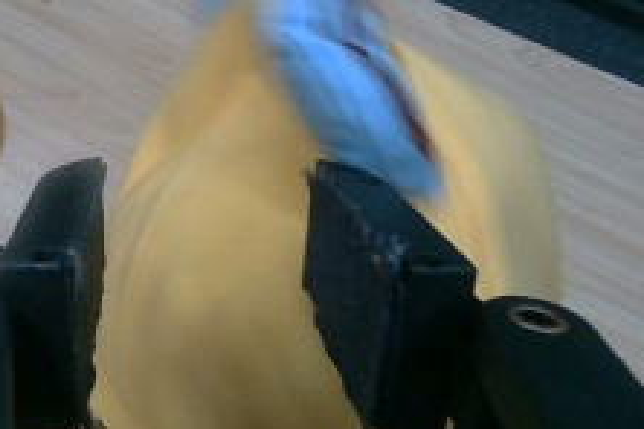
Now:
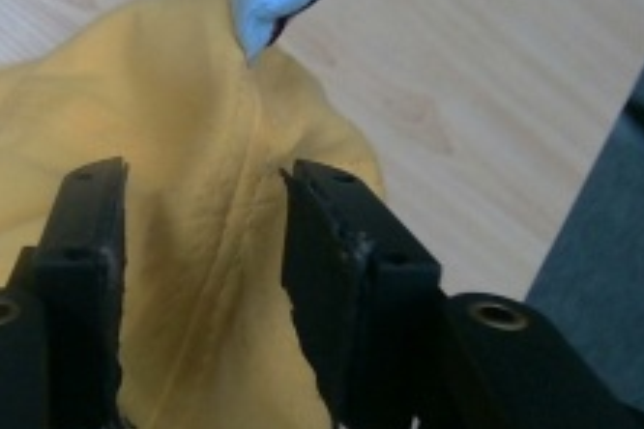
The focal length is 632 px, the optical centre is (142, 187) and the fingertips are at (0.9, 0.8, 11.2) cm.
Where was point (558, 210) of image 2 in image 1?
out of view
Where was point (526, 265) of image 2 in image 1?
[643, 348]
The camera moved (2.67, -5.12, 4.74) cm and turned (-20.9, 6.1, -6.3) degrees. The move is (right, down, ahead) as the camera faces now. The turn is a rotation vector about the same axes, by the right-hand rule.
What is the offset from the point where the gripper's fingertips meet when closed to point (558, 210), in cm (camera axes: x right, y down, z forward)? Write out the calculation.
In image 1: out of view, so can't triangulate
Estimated depth ≈ 29.9 cm
Right of the camera ≈ 19.9 cm
Down from the camera ≈ 1.1 cm
From the fingertips = (right, down, depth) - fingertips = (19.9, 1.1, 29.9) - (0.9, 0.8, 11.2) = (19.0, 0.3, 18.7) cm
Would closing now pinch that exact spot? no
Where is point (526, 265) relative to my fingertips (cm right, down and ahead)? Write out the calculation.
In image 1: (643, 348)
Lens distortion: small
With the camera's turn undone = (643, 348) rotated by (20.9, -6.1, 6.3) degrees = (520, 156)
Parallax in y = 156 - 265 = -109 px
Pixels from centre = 156 - 187 = -31 px
Depth = (focal length × move down - pixels from centre × move ahead) / parallax = (632 × (-5.12) - (-31) × 4.74) / (-109) = (-3235.84 - (-146.94)) / (-109) = -3088.9 / (-109) = 28.3 cm
Right of the camera ≈ 17.4 cm
Down from the camera ≈ 3.5 cm
From the fingertips = (right, down, depth) - fingertips = (17.4, 3.5, 28.3) - (0.9, 0.8, 11.2) = (16.5, 2.7, 17.1) cm
Would closing now pinch that exact spot? no
